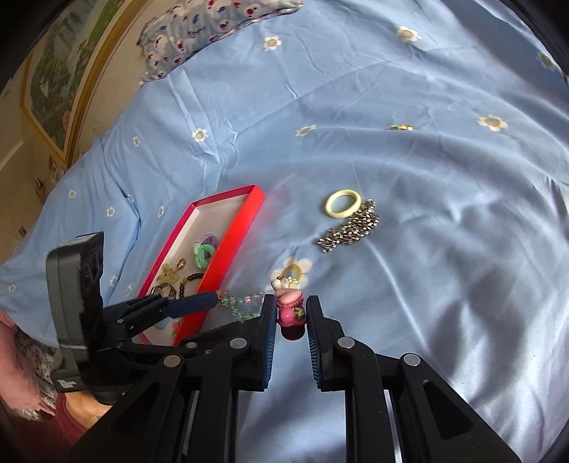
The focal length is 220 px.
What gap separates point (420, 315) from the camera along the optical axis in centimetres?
12.0

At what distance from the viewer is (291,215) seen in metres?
0.271

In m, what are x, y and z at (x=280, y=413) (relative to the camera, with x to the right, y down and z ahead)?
(-0.007, 0.119, 0.121)

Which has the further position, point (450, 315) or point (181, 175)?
point (181, 175)

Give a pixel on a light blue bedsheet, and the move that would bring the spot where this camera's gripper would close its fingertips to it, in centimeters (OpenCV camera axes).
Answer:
[409, 89], offset (21.4, -31.5, 14.6)

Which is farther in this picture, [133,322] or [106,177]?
[106,177]

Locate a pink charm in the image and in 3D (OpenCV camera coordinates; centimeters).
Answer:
(289,308), at (0.0, 3.5, 11.7)

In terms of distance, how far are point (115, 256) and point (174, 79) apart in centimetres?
70.1

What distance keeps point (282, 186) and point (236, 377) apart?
11.27 inches

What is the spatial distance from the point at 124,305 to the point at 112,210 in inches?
34.97

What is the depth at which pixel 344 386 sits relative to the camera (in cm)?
6.6

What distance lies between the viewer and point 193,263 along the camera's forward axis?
1.132 feet

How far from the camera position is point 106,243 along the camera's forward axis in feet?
2.249

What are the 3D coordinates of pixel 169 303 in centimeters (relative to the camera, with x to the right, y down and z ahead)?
(-11.8, 5.9, 18.8)

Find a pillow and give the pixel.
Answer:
[213,24]

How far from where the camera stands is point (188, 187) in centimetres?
60.9

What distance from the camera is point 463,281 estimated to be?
112mm

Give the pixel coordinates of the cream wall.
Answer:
(14, 178)

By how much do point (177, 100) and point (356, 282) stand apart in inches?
27.05

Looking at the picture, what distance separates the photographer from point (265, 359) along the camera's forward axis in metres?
0.073

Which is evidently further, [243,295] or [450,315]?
[243,295]
